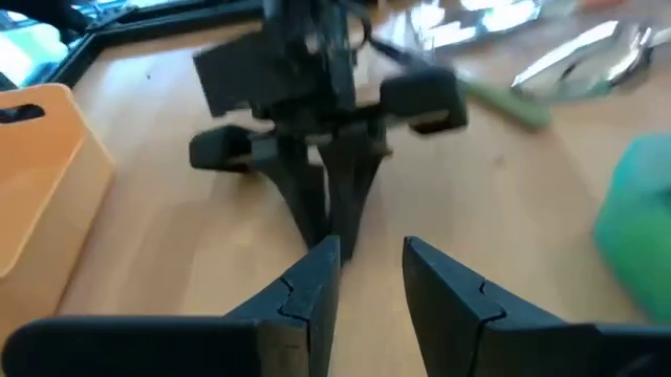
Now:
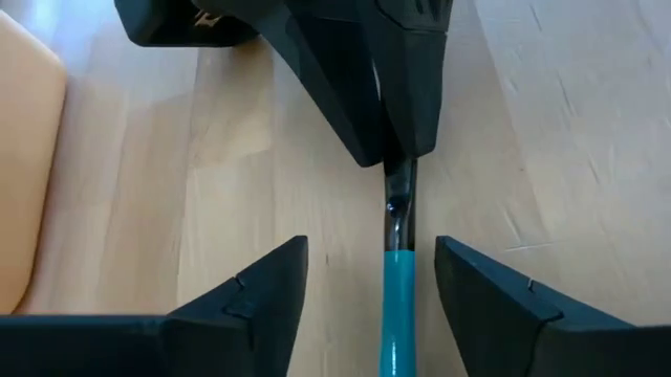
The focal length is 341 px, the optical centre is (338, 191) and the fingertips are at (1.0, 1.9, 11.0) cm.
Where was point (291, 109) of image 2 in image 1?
[268, 221]
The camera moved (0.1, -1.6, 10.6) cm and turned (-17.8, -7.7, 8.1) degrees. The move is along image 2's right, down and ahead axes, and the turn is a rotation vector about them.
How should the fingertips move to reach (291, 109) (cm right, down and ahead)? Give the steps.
In image 1: (268, 221)
Lens distortion: small
Without the rotation = (268, 221) rotated by (17.8, 7.7, -8.1) degrees = (312, 121)
Shift in x = 312 - 291 = 21 px
Pixels from centre = 312 - 338 = -26 px
Depth = (focal length * move right - pixels from centre * move ahead) / shift = (341 * 0.1 - (-26) * 10.6) / 21 = (34.1 - (-275.6)) / 21 = 309.7 / 21 = 14.7 cm
Right of the camera = (x - centre x) * depth / focal length = (291 - 338) * 14.7 / 341 = -2.0 cm
Down from the camera = (y - centre y) * depth / focal length = (109 - 191) * 14.7 / 341 = -3.5 cm
From the fingertips = (right, down, depth) - fingertips = (-2.0, -3.5, 14.7) - (1.0, 1.9, 11.0) = (-3.0, -5.4, 3.7) cm
Between the fingers? no
